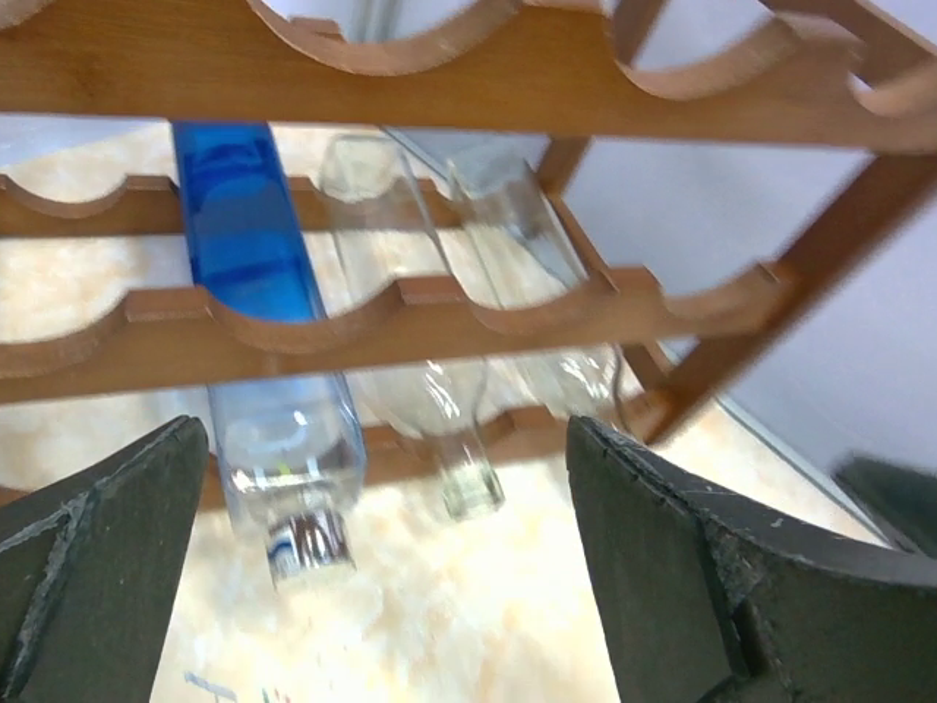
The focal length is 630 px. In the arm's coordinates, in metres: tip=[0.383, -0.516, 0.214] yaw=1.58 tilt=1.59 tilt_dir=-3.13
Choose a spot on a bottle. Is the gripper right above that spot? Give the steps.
Bottle: at (289, 438)
Spot straight below the gripper: (296, 664)
Error right in the picture ≈ -0.018 m
Error up in the picture ≈ 0.061 m
Picture right, in the arm's axes = (cos(yaw), sin(yaw)) = (cos(1.58), sin(1.58)) = (-0.009, 1.000)
Picture up, in the arm's axes = (-sin(yaw), cos(yaw)) = (-1.000, -0.009)
Move = error right × picture right + error up × picture up = -0.018 × (-0.009, 1.000) + 0.061 × (-1.000, -0.009) = (-0.061, -0.019) m
Goal = tip + move = (0.383, -0.516) + (-0.061, -0.019) = (0.322, -0.535) m
Distance to move = √((-0.061)² + (-0.019)²) = 0.064 m
Lined up (within 0.02 m)? 0.064 ≥ 0.02, so no
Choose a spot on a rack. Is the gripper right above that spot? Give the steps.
Rack: at (189, 59)
Spot straight below the gripper: (296, 664)
Error right in the picture ≈ -0.055 m
Error up in the picture ≈ 0.052 m
Picture right, in the arm's axes = (cos(yaw), sin(yaw)) = (cos(1.58), sin(1.58)) = (-0.009, 1.000)
Picture up, in the arm's axes = (-sin(yaw), cos(yaw)) = (-1.000, -0.009)
Move = error right × picture right + error up × picture up = -0.055 × (-0.009, 1.000) + 0.052 × (-1.000, -0.009) = (-0.052, -0.055) m
Goal = tip + move = (0.383, -0.516) + (-0.052, -0.055) = (0.331, -0.571) m
Distance to move = √((-0.052)² + (-0.055)²) = 0.076 m
Lined up (within 0.02 m)? 0.076 ≥ 0.02, so no
